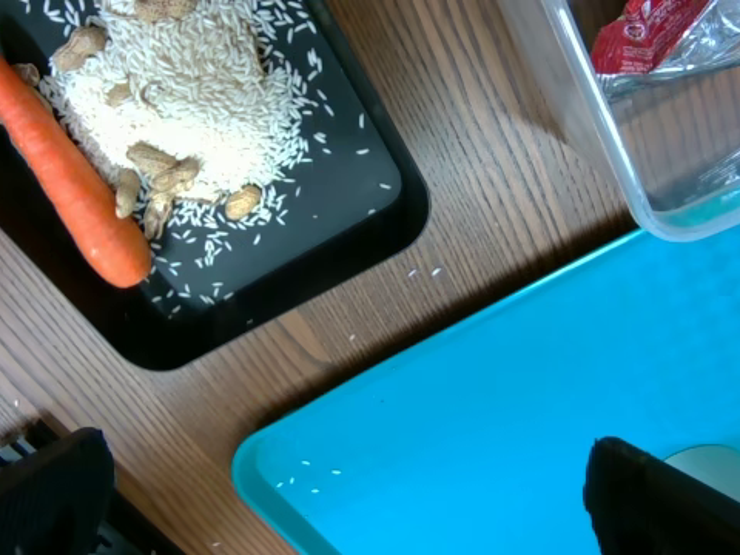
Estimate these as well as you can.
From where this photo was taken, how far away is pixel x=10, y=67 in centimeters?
The camera is 22.7cm from pixel x=10, y=67.
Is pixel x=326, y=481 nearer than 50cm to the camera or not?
Yes.
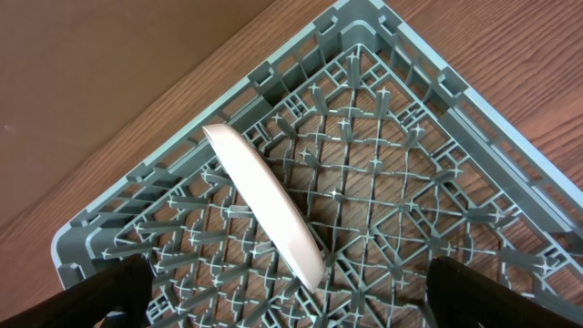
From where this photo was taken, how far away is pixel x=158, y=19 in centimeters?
The camera is 36.9cm from pixel x=158, y=19.
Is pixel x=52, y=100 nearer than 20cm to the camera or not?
No.
